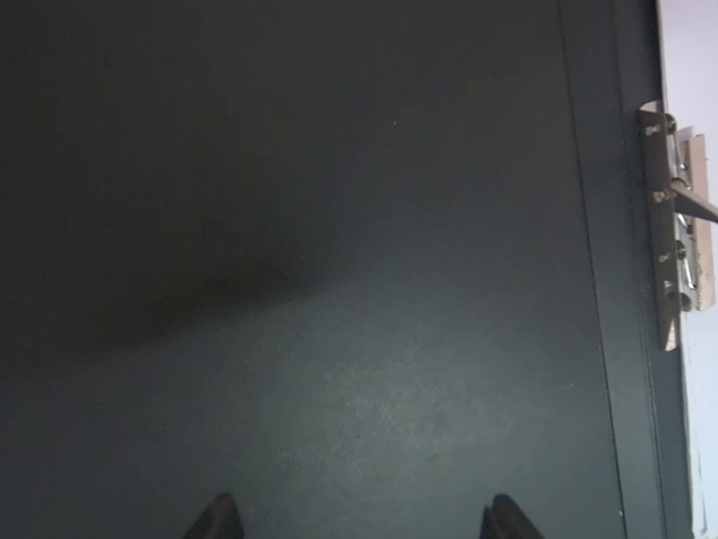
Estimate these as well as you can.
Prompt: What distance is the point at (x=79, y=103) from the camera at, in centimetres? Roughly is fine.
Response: That's 12 centimetres.

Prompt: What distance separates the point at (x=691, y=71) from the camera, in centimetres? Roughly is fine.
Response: I'd estimate 17 centimetres.

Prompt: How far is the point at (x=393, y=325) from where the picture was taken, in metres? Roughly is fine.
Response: The camera is 0.15 metres from the point at (x=393, y=325).

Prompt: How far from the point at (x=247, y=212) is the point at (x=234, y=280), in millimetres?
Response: About 20 millimetres apart.

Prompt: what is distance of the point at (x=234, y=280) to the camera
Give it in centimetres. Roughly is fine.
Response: Approximately 14 centimetres.

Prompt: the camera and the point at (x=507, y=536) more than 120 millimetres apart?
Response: no

